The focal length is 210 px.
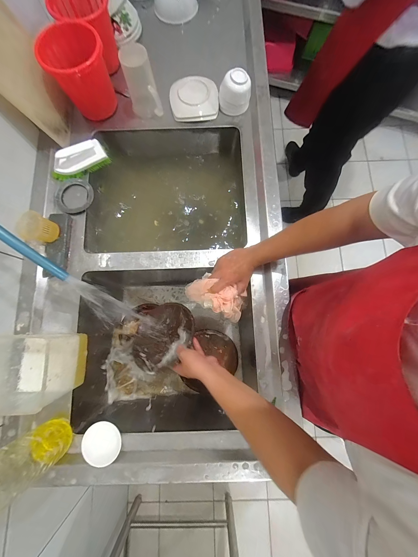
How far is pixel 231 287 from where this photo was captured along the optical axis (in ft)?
1.772

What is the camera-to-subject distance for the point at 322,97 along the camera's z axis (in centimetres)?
86.4

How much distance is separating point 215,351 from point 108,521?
1.045 m

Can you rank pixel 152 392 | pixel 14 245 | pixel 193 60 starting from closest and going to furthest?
pixel 14 245
pixel 152 392
pixel 193 60

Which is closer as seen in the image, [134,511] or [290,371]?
[290,371]

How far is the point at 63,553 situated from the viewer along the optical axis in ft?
2.716

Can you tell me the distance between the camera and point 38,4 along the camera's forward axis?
635 millimetres

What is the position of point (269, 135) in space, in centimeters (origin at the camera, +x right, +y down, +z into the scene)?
(17.6, -41.8, 62.3)

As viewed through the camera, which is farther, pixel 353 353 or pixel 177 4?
pixel 177 4

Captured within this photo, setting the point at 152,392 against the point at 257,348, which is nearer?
the point at 257,348

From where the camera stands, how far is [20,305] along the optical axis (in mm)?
543

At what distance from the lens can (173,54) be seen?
0.865 meters

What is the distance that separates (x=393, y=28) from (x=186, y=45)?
2.254ft

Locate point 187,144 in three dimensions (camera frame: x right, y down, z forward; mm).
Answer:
(-71, -447, 708)

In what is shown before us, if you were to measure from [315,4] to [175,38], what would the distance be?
1.041m

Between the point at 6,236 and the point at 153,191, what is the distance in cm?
44.1

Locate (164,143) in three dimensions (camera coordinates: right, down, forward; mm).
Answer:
(-147, -448, 708)

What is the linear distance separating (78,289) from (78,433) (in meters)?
0.361

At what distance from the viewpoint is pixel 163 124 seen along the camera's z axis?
660mm

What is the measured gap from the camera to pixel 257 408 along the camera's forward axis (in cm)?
39.0

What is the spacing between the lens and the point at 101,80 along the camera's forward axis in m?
0.578

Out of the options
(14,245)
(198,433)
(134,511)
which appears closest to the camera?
(14,245)

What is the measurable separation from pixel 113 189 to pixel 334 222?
2.131ft
